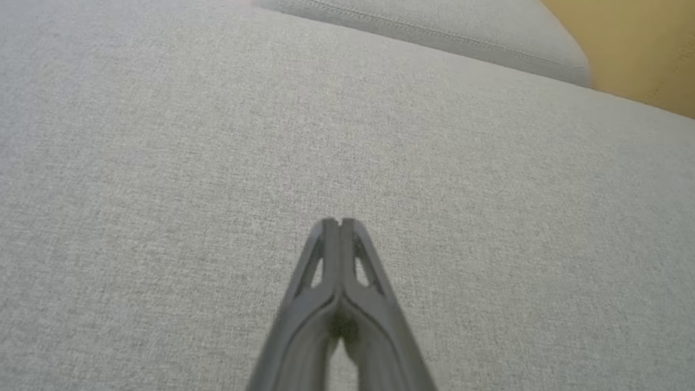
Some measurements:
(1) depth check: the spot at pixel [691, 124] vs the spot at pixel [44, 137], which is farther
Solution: The spot at pixel [691, 124]
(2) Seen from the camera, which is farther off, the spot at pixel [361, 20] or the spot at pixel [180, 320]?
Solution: The spot at pixel [361, 20]
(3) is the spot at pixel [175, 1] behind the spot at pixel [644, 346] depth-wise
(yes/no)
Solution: Yes
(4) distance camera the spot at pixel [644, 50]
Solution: 26.7 inches
